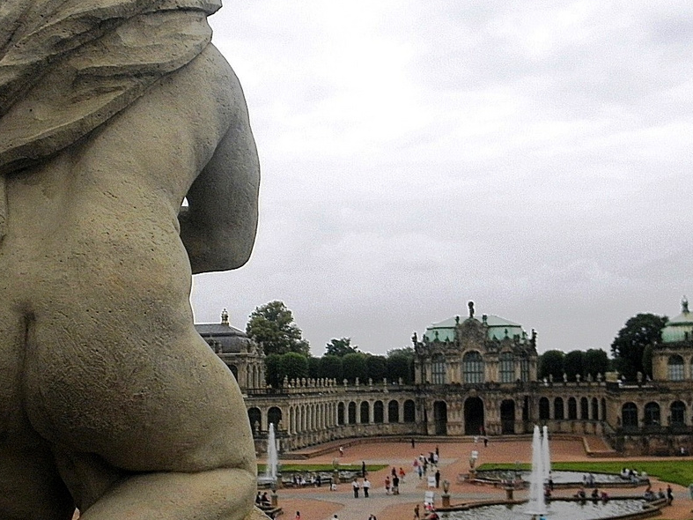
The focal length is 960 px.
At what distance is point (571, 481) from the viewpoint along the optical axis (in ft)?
177

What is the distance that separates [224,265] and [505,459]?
69851 mm

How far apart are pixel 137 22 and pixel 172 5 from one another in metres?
0.14

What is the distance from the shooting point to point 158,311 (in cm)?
284

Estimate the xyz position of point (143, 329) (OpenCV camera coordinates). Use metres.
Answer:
(-0.60, 0.20, 2.81)

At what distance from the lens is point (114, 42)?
3076mm

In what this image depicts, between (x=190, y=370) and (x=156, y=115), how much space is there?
826mm

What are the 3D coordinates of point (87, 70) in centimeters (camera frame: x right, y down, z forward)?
(-81, -60, 303)

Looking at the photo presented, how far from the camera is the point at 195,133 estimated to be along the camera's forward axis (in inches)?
124

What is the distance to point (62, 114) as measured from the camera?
3.01 metres

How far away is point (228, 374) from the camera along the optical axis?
318 centimetres

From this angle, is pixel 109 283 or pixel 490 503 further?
pixel 490 503

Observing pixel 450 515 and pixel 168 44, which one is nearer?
pixel 168 44

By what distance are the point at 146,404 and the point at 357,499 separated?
47.0 meters

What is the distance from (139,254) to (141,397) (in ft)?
1.40

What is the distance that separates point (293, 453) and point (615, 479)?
29.3m

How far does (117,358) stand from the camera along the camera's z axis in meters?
2.77

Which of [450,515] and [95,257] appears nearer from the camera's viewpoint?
[95,257]

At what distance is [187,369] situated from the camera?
291 cm

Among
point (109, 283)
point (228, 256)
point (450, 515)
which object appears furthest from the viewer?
point (450, 515)

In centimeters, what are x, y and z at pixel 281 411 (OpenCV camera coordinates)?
(-545, 1263, 7954)

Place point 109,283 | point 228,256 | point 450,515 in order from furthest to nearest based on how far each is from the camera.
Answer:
point 450,515 → point 228,256 → point 109,283

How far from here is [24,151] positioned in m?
2.96
